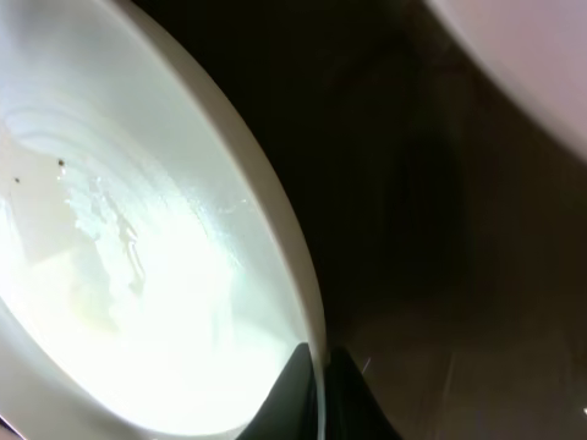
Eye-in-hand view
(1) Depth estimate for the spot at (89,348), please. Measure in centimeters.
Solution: 16.4 centimeters
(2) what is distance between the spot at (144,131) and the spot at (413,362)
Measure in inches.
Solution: 3.6 inches
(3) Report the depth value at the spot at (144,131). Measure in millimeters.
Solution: 106 millimeters
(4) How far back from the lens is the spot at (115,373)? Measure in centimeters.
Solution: 16.3 centimeters
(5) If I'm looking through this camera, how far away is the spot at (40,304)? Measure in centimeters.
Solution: 16.5 centimeters
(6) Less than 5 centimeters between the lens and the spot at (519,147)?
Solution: no
